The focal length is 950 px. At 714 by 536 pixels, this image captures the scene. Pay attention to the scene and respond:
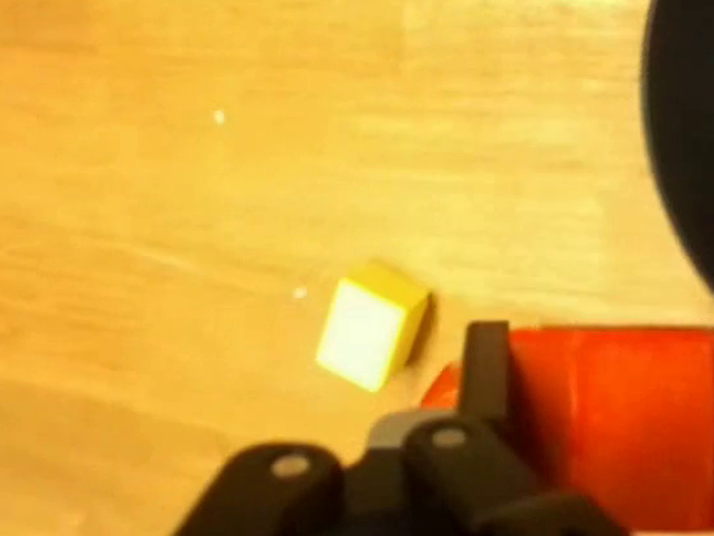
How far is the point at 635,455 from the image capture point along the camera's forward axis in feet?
0.453

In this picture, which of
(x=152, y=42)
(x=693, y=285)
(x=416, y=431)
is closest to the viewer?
(x=416, y=431)

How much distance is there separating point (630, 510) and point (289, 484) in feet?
0.185

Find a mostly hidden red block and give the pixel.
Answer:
[442,388]

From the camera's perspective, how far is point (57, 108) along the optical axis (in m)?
0.442

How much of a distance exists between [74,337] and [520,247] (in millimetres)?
224

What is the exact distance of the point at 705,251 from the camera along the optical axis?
236 millimetres

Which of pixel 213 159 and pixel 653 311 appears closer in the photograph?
pixel 653 311

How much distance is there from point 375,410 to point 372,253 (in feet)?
0.207

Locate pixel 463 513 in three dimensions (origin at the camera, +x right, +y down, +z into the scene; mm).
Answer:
(11, 26, 101)

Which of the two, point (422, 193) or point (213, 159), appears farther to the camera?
point (213, 159)

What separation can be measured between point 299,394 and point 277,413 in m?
0.015

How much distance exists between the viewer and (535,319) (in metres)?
0.337

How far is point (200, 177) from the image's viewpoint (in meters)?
0.407

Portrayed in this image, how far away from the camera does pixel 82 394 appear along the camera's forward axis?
466mm

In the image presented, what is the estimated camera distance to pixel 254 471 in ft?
0.374

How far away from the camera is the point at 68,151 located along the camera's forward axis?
1.454 feet

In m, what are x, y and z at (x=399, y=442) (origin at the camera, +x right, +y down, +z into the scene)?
(0.006, 0.024, 0.131)
